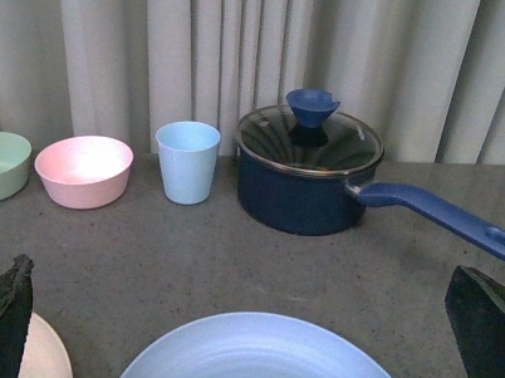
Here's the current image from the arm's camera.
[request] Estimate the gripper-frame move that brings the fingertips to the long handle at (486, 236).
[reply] In the end effector's own frame, reaching the long handle at (486, 236) takes a move of 23.5 cm to the right, 18.8 cm down and 25.6 cm forward.
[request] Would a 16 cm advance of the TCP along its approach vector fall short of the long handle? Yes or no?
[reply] yes
